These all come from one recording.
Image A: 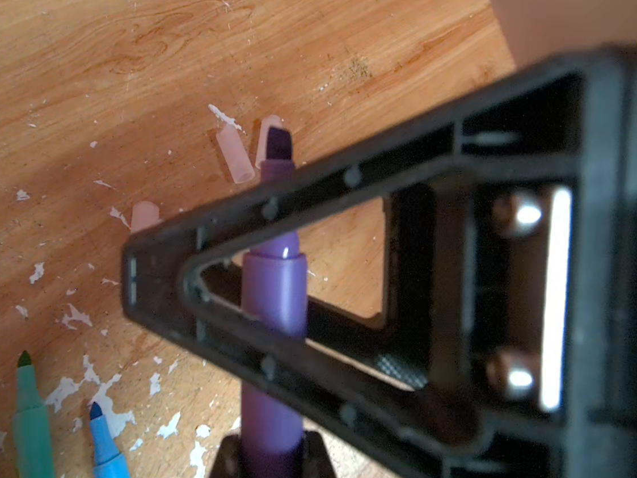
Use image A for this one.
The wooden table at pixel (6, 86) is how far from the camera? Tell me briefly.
Roughly 211 mm.
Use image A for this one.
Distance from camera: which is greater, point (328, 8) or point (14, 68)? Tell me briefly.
Looks like point (328, 8).
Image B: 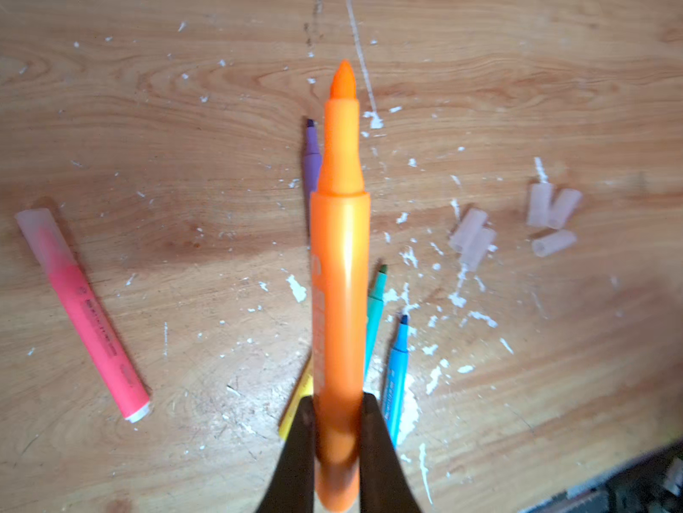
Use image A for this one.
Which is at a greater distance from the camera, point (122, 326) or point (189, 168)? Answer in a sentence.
Point (189, 168) is the farther one.
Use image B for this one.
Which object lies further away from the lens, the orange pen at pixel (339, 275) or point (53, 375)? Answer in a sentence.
Point (53, 375), it's more distant.
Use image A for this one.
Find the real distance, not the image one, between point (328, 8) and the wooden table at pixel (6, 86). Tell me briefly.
Just about 273 mm.
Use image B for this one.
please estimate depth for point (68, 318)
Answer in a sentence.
Point (68, 318) sits about 174 mm away.
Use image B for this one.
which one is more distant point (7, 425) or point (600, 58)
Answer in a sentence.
Point (600, 58) is the more distant one.
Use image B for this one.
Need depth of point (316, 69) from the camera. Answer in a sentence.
Its depth is about 216 mm.
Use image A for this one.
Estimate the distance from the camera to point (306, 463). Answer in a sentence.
Point (306, 463) sits about 81 mm away.
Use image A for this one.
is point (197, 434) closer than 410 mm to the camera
yep
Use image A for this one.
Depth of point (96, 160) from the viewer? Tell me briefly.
Approximately 222 mm.
